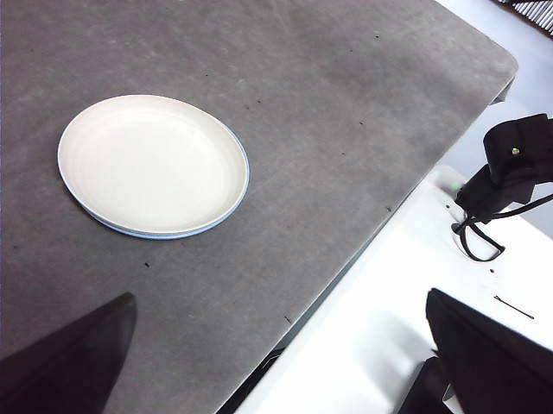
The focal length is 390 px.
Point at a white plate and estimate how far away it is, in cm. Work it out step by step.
Pixel: (151, 165)
Endpoints: (58, 167), (248, 167)
Apparent size = 248 - 58 = 190 px
Actual size ≈ 21.1 cm
Distance = focal length * actual size / apparent size = 390 * 21.1 / 190 = 43.3 cm
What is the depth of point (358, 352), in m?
0.42
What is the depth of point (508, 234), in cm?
57.0
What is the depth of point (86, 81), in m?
0.53
